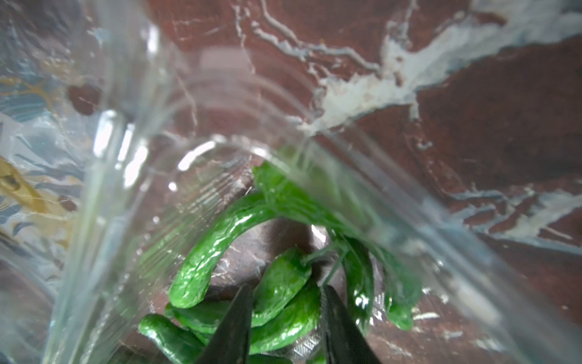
<question>Quick one: gripper-relative move to the pepper located at (x=249, y=211), all three components?
[A] 2 centimeters left, 3 centimeters up, 1 centimeter forward
[B] 2 centimeters left, 3 centimeters down, 1 centimeter forward</question>
<answer>A</answer>
